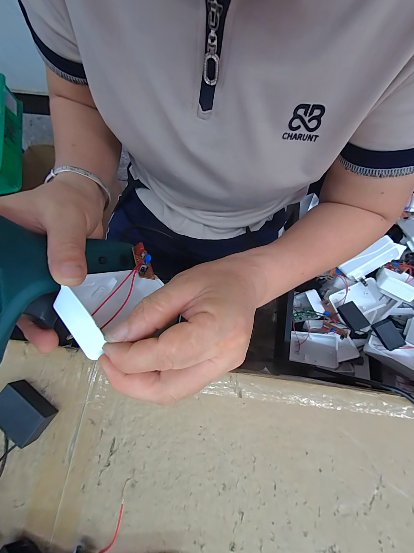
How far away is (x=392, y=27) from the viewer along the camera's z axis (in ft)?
0.395

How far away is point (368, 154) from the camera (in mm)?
187

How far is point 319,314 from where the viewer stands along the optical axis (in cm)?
40.5

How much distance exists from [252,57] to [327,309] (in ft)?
1.273

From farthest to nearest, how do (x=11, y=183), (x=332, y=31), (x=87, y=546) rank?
1. (x=11, y=183)
2. (x=87, y=546)
3. (x=332, y=31)

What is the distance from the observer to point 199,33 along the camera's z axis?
0.145 metres

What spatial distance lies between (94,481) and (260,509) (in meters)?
0.144

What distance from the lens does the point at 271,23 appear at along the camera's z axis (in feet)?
0.429

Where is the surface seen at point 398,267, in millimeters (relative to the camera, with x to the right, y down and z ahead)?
(350, -17, 391)

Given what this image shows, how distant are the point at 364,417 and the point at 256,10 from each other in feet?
1.064

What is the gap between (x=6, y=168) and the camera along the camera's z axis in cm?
65.6

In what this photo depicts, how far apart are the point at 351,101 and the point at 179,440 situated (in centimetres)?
30.4

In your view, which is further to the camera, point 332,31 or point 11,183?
point 11,183

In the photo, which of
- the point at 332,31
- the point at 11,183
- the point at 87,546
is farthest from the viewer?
the point at 11,183

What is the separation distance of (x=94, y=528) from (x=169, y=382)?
0.179 metres

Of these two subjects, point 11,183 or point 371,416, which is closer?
point 371,416

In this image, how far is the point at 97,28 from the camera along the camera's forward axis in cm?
15.4

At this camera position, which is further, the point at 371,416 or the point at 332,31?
the point at 371,416

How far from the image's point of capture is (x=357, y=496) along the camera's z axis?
0.603 ft

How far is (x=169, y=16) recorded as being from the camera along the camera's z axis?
0.143 metres

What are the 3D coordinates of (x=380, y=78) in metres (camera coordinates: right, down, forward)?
(0.111, -0.126, 0.136)

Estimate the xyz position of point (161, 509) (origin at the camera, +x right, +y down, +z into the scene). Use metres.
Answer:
(-0.038, 0.197, 0.180)
